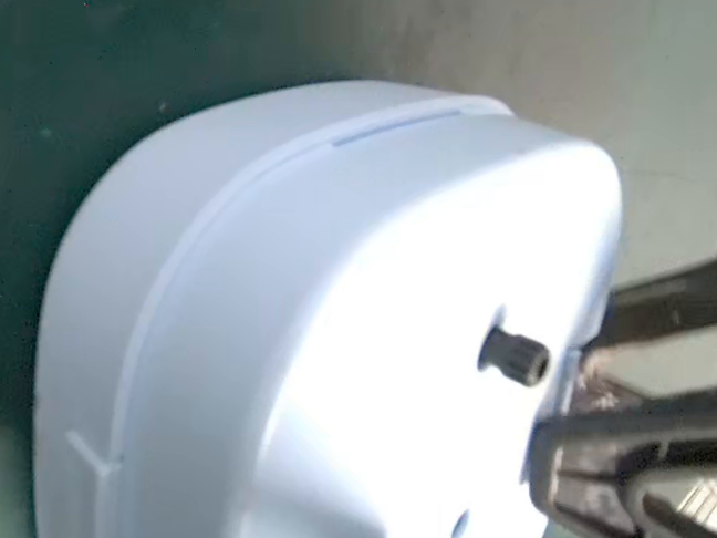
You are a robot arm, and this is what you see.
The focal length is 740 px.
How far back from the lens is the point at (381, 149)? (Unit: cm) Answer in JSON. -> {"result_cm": 9.0}
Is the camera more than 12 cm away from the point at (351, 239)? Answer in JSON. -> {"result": false}
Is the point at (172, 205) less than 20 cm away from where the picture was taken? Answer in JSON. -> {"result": true}
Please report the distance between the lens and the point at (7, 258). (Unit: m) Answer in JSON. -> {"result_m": 0.082}
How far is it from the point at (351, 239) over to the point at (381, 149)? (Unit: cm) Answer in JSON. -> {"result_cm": 1.7}
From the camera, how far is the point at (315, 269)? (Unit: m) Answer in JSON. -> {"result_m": 0.075}
